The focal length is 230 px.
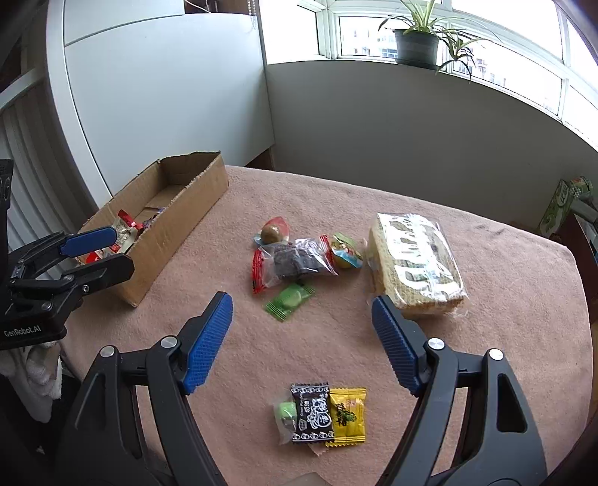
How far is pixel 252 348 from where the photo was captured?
17.7cm

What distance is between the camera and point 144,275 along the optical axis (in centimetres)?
21.5

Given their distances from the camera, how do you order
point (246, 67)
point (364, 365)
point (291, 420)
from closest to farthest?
point (291, 420) → point (364, 365) → point (246, 67)

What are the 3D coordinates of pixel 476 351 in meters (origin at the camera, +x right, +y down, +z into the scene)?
(0.160, 0.105, 0.144)

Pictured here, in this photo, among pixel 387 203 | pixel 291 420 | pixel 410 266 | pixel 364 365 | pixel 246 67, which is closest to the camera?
pixel 291 420

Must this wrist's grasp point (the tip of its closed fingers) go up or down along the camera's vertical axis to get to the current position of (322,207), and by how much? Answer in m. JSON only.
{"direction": "up", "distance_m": 0.075}

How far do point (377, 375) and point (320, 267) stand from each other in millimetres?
110

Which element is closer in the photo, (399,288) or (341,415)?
(341,415)

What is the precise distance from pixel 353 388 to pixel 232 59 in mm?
766

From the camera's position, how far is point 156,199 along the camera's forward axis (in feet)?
1.21

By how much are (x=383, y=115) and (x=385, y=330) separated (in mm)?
692

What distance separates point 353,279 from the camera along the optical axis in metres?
0.22

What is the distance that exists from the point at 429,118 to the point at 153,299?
0.77 meters

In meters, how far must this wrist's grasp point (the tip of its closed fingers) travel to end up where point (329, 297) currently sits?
0.09

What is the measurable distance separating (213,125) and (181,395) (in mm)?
641

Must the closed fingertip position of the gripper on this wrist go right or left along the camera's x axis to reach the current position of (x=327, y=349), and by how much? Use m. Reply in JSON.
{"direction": "right", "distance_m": 0.021}

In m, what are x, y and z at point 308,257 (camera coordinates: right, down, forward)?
(0.007, 0.020, 0.217)

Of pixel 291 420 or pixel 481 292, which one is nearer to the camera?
pixel 291 420

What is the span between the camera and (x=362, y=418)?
12.2cm

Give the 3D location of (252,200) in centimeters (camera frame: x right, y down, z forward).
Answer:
(-7.0, -5.2, 33.3)

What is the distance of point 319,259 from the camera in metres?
0.22

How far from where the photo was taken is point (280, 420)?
0.12 meters

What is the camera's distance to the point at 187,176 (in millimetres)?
384

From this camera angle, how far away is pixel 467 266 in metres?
0.21

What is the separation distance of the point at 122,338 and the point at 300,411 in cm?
20.1

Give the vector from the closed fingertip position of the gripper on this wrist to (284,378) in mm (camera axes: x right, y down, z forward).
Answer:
(-14, 76, 27)

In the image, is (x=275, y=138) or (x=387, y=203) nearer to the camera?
(x=387, y=203)
